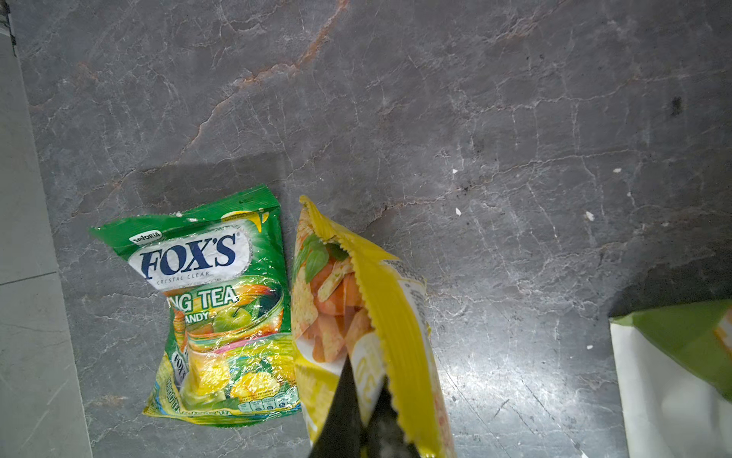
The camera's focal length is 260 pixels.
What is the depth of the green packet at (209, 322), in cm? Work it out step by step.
Actual size ≈ 14.9 cm
Edges: (183, 212), (235, 426)
Apparent size = √((235 - 183)² + (426 - 212)²) = 220 px
Distance = focal length × actual size / apparent size = 260 × 14.9 / 220 = 17.6 cm
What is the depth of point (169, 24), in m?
0.20
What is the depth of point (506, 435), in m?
0.17
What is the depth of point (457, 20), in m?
0.15
